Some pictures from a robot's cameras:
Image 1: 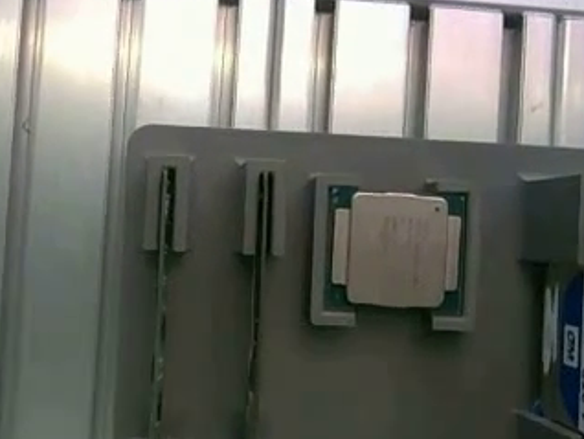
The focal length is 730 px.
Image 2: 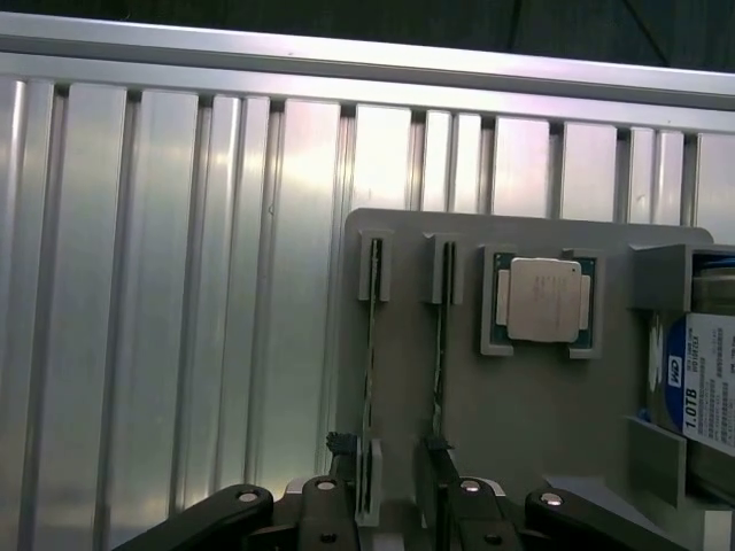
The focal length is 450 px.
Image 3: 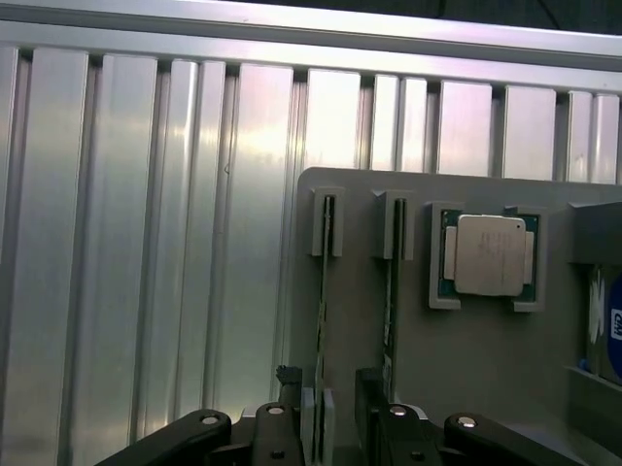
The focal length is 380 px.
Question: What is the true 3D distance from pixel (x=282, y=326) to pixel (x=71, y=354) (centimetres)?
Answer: 12.1

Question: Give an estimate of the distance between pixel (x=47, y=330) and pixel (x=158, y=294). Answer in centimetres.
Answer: 6.6

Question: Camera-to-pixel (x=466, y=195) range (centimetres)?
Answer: 21.9

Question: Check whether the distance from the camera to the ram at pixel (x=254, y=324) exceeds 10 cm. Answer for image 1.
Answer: Yes

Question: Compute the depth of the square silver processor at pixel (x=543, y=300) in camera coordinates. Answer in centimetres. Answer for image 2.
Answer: 23.3

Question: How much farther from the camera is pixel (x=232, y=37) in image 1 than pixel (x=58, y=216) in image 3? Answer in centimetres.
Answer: 8.3

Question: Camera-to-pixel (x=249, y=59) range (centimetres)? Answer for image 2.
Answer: 25.3

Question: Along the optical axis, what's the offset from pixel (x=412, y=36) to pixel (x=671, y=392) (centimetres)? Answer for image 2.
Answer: -89.7

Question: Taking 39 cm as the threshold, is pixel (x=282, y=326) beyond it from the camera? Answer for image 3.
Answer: No

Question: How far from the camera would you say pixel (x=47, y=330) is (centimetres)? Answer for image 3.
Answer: 21.5

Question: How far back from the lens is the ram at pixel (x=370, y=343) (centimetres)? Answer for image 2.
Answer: 23.1

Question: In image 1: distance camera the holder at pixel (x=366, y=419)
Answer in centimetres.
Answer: 29.4

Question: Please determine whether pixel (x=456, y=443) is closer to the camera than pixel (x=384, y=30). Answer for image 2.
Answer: Yes

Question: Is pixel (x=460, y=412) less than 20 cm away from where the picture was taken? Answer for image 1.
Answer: No

